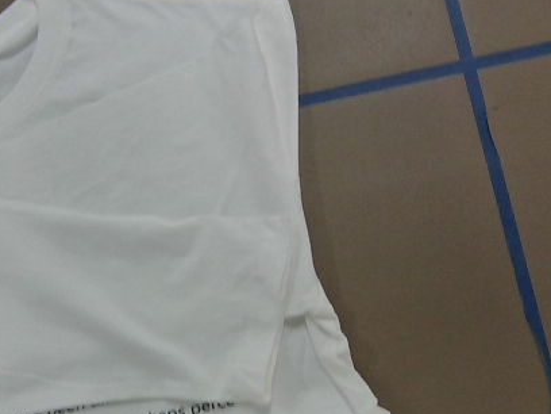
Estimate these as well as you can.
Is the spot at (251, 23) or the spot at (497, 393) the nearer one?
spot at (497, 393)
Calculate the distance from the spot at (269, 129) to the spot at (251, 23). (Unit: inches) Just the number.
3.6
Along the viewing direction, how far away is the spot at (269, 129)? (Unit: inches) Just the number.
18.6
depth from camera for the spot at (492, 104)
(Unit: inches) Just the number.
18.6
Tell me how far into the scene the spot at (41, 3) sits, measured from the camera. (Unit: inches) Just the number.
20.8
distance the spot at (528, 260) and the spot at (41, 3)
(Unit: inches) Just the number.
17.1
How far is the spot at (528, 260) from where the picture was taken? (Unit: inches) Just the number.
17.3
